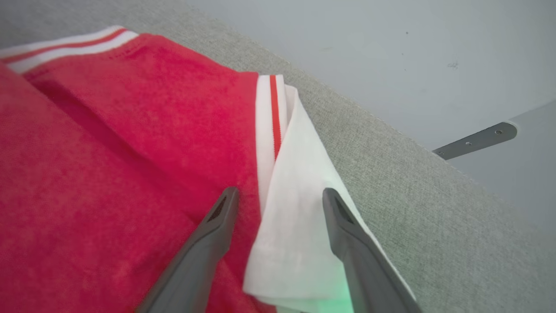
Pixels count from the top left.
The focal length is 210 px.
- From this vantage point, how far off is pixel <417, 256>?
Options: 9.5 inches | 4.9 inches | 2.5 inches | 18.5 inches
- 4.9 inches
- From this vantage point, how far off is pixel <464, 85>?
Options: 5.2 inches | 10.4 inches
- 10.4 inches
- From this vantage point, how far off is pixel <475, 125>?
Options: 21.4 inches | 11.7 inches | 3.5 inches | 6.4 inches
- 11.7 inches
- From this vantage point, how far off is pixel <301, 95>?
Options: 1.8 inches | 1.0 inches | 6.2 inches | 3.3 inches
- 6.2 inches
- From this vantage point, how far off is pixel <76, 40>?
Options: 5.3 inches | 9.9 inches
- 5.3 inches
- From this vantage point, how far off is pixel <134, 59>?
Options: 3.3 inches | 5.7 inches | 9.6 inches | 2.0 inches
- 5.7 inches
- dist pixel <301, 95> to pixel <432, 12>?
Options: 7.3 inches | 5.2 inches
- 7.3 inches
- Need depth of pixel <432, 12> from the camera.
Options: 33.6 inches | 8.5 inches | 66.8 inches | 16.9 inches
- 8.5 inches
